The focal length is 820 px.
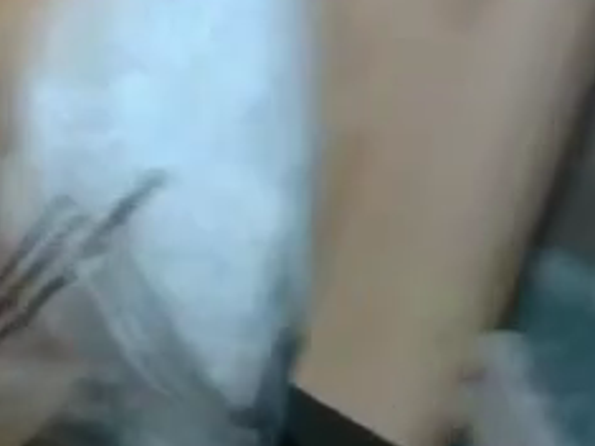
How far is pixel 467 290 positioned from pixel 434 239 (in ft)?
0.11

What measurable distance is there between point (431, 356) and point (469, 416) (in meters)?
0.04

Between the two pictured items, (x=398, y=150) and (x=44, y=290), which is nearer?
(x=44, y=290)

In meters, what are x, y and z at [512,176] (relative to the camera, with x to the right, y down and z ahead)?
(0.059, -0.013, 0.253)

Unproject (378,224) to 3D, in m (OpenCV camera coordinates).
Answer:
(0.018, 0.001, 0.204)

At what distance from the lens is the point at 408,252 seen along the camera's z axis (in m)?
0.22

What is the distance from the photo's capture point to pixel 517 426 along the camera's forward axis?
0.27 meters

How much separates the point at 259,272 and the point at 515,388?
19.5 cm

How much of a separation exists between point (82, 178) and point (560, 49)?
19.7cm

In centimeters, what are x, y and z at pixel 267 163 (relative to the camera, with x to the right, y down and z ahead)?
(-0.4, -0.7, 9.9)

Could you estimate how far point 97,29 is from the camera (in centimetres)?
9.3

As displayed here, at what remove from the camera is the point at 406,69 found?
0.19 metres

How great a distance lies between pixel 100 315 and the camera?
0.274ft

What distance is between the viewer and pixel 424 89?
0.661 feet

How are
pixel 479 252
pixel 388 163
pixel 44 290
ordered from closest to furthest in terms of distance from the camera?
pixel 44 290, pixel 388 163, pixel 479 252

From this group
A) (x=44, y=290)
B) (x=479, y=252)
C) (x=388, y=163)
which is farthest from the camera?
(x=479, y=252)

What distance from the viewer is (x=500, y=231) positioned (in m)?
0.26

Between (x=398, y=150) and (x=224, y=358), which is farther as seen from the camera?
(x=398, y=150)

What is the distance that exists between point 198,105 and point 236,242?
0.054 feet

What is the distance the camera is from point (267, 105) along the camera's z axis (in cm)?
10.2

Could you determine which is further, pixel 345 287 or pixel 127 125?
pixel 345 287

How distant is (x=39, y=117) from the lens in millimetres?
86

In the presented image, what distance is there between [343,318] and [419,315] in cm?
3.8
